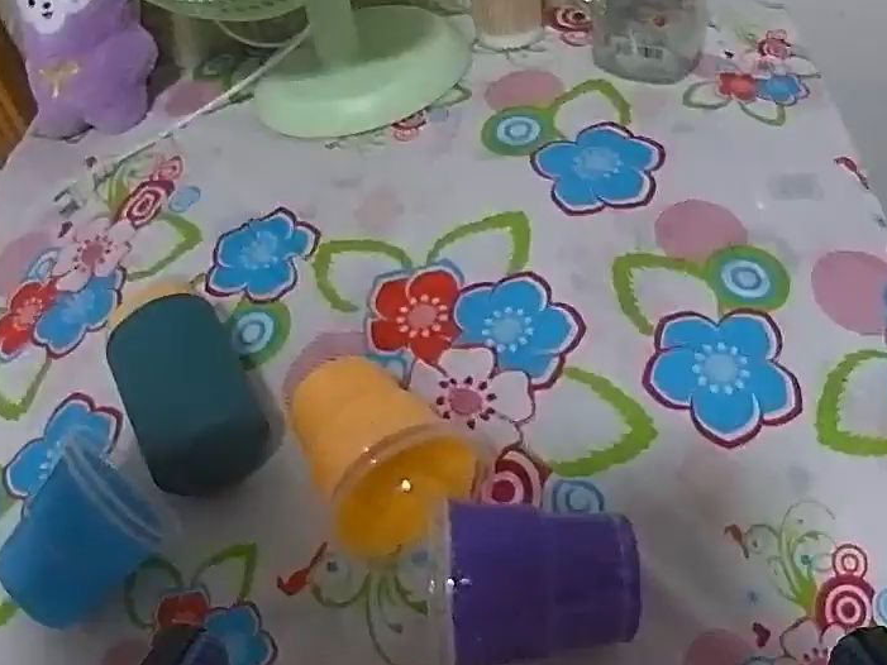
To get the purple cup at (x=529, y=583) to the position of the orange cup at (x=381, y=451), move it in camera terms 5.7 cm left, 4.6 cm up and 2.2 cm forward.
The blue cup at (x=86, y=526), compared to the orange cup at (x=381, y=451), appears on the left side in the image.
